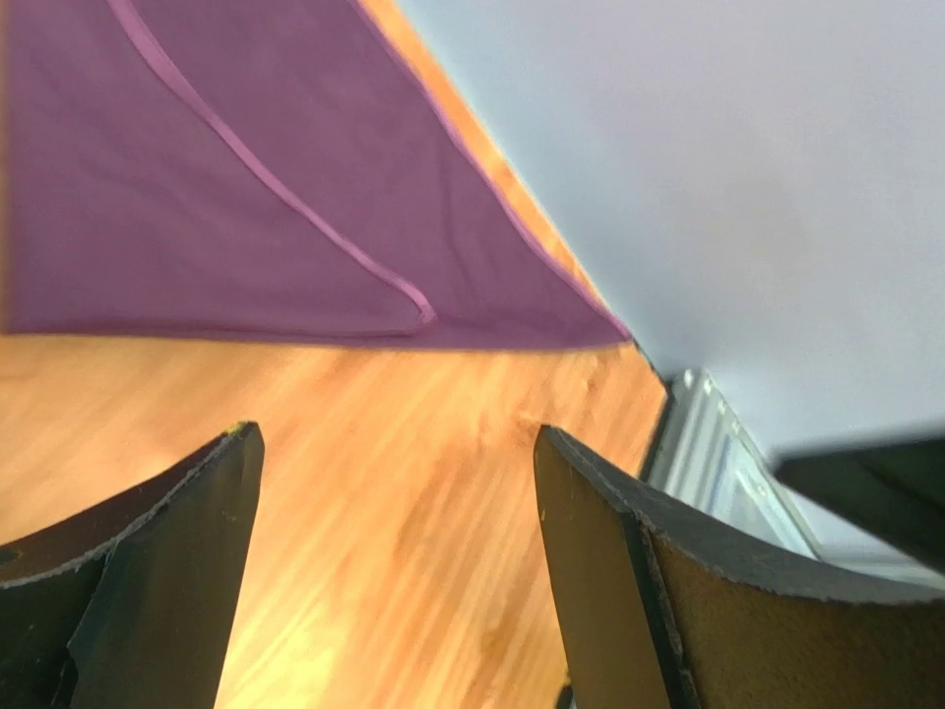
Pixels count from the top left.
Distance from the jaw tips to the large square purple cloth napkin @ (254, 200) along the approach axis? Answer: 20.9 centimetres from the fingertips.
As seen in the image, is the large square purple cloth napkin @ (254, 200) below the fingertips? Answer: No.
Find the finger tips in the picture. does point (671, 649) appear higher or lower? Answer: In the picture, point (671, 649) appears lower than the finger tips.
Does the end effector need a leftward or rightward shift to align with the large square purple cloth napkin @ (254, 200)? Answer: Hmm, left.
